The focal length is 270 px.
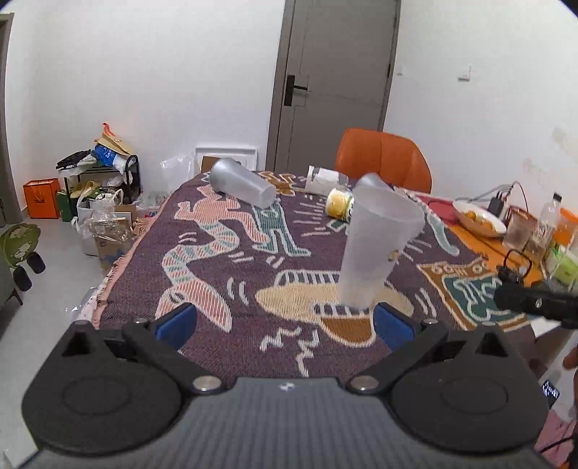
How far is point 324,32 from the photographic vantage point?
148.6 centimetres

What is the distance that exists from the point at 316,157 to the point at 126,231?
1.443m

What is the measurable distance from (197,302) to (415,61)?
6.361ft

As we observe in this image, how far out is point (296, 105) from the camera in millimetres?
1768

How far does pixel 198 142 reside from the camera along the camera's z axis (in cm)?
182.1

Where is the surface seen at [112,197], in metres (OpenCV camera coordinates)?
(-1.138, -0.286, 1.479)

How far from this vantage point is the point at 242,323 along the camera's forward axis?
0.304 m

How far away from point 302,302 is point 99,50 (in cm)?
227.6

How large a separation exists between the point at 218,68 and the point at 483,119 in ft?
5.476

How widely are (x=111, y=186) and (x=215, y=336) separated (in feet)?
6.138

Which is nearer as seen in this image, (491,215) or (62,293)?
(491,215)

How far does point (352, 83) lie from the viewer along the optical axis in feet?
5.629

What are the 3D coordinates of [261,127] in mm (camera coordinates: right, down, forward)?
(-183, -824, 1837)

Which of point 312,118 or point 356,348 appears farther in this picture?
point 312,118

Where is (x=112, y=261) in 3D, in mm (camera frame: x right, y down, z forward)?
(-953, 115, 1253)

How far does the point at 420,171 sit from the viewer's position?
41.77 inches

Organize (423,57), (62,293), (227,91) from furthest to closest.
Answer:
(227,91) > (423,57) > (62,293)

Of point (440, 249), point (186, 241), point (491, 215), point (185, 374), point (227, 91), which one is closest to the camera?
point (185, 374)

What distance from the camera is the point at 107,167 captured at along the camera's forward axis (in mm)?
1610

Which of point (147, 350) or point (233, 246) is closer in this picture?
point (147, 350)

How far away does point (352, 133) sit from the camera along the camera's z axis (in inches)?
40.32

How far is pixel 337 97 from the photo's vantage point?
5.797ft

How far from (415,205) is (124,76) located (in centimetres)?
211.9
